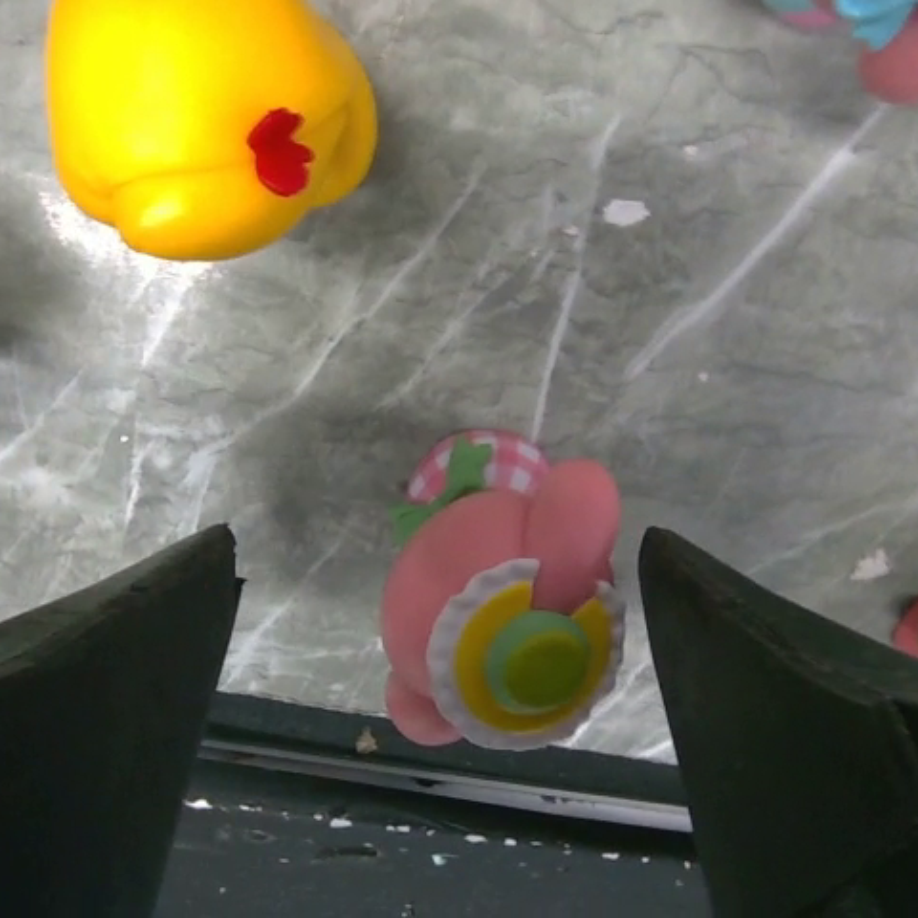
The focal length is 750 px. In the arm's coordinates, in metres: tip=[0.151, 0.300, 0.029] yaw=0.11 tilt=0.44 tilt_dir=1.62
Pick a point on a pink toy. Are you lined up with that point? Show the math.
Pink toy: pixel (502, 612)
Going straight down, the gripper lands at: (436, 547)
Offset right in the image ≈ 0.010 m
Offset up in the image ≈ 0.010 m (measured in the arm's xy plane; from this camera angle, the point appears below the landing spot)
Image right, in the arm's axes = (cos(yaw), sin(yaw)) = (cos(0.11), sin(0.11)) = (0.994, 0.110)
Image up, in the arm's axes = (-sin(yaw), cos(yaw)) = (-0.110, 0.994)
Move = offset right × image right + offset up × image up = 0.010 × (0.994, 0.110) + 0.010 × (-0.110, 0.994) = (0.009, 0.011) m
New position = tip + move = (0.151, 0.300) + (0.009, 0.011) = (0.160, 0.311) m
Distance to move = √(0.009² + 0.011²) = 0.014 m
Lined up (within 0.02 m)? 0.014 < 0.02, so yes
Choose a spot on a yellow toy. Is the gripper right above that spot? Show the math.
Yellow toy: pixel (205, 119)
Going straight down, the gripper lands at: (436, 547)
Offset right in the image ≈ -0.024 m
Offset up in the image ≈ 0.078 m
Image right, in the arm's axes = (cos(yaw), sin(yaw)) = (cos(0.11), sin(0.11)) = (0.994, 0.110)
Image up, in the arm's axes = (-sin(yaw), cos(yaw)) = (-0.110, 0.994)
Move = offset right × image right + offset up × image up = -0.024 × (0.994, 0.110) + 0.078 × (-0.110, 0.994) = (-0.032, 0.075) m
New position = tip + move = (0.151, 0.300) + (-0.032, 0.075) = (0.119, 0.375) m
Distance to move = √((-0.032)² + 0.075²) = 0.082 m
Lined up (within 0.02 m)? 0.082 ≥ 0.02, so no
